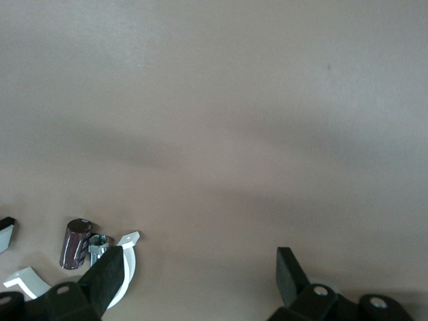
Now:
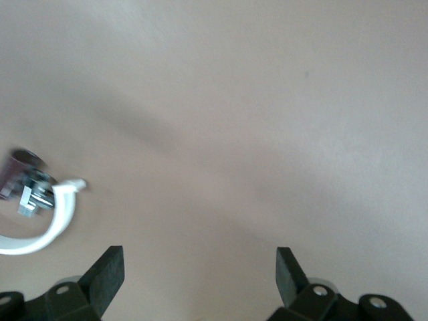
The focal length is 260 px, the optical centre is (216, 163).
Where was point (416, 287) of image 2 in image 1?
out of view
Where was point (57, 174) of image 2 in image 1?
[113, 232]
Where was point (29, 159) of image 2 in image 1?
[84, 227]
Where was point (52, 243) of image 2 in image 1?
[126, 292]
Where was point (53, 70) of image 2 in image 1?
[79, 141]
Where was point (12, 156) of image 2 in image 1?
[69, 228]
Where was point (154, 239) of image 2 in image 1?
[216, 266]
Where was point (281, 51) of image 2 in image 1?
[292, 53]
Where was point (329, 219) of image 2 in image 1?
[387, 202]
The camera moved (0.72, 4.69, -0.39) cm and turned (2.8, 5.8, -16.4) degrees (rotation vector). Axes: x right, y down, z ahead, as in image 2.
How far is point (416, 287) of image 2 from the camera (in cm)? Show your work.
Match in image 1: out of view, so can't triangulate
Depth by eye: about 38.6 cm
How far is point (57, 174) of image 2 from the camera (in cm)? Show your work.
Match in image 1: (113, 232)
Lens distortion: small
Corrected for the turn = (113, 232) rotated by (-2.8, -5.8, 16.4) degrees = (62, 212)
Disparity in y = 212 - 174 = 38 px
Pixels from centre = 212 - 163 = 49 px
Depth = (focal length * move down - pixels from centre * move ahead) / disparity = (260 * 4.69 - 49 * (-0.39)) / 38 = (1219.4 - (-19.11)) / 38 = 1238.51 / 38 = 32.6 cm
